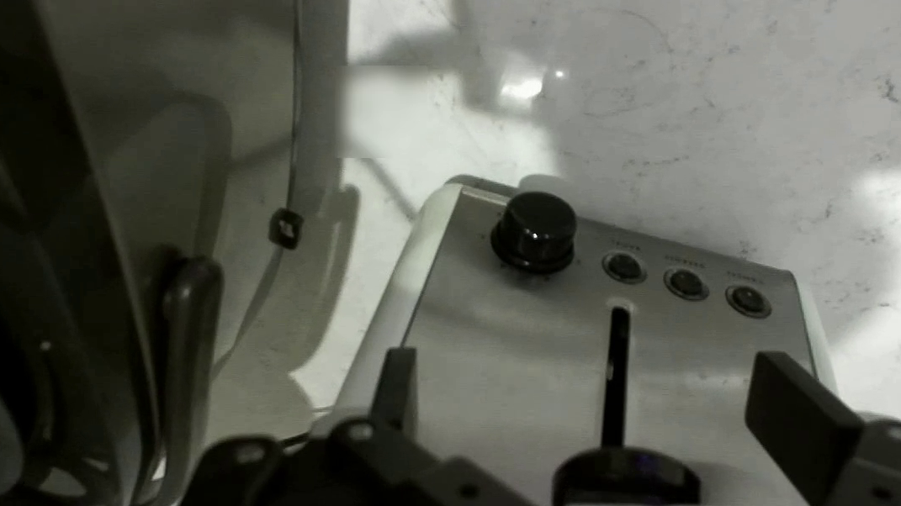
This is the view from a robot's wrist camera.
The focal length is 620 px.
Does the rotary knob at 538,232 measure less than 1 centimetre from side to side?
no

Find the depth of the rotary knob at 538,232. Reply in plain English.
The range from the camera to the rotary knob at 538,232 is 20.3 centimetres.

